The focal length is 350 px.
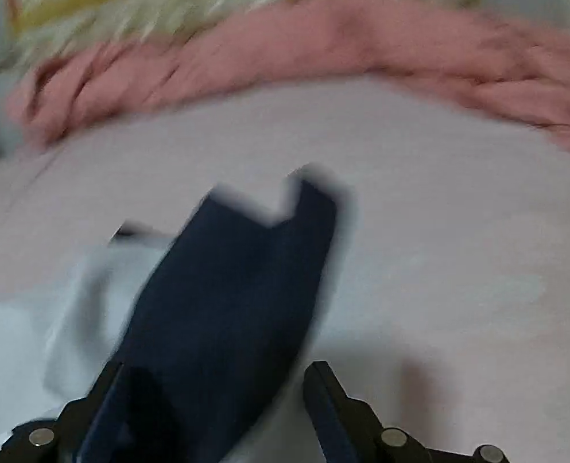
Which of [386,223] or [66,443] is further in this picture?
[386,223]

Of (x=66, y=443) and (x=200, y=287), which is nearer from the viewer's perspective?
(x=66, y=443)

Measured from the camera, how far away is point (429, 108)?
0.532 m

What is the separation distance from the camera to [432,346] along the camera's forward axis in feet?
0.650

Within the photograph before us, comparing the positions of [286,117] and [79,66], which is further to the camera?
[79,66]

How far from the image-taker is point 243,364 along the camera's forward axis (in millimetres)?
117

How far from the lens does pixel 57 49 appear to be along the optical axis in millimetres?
808

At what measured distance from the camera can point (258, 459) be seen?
0.477 feet

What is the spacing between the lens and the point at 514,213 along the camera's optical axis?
296 millimetres

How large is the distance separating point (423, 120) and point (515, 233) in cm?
27.5

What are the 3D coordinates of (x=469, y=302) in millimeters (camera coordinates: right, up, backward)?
(132, -44, -221)

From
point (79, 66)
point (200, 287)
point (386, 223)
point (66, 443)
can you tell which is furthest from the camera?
point (79, 66)

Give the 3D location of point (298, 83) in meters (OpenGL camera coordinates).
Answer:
(0.040, 0.323, -0.728)

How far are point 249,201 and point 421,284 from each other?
0.185 m

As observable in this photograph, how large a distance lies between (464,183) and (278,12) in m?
0.601

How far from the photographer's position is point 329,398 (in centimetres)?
9.2

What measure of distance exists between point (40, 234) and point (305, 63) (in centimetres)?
60.6

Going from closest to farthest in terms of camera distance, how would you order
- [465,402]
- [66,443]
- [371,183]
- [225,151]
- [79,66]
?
[66,443] → [465,402] → [371,183] → [225,151] → [79,66]

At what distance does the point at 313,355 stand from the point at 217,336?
0.097m

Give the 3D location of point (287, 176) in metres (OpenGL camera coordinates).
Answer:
(0.004, 0.059, -0.384)

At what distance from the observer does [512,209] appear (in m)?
0.302

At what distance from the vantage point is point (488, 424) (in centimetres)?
14.9

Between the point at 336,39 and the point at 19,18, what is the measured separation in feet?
3.105
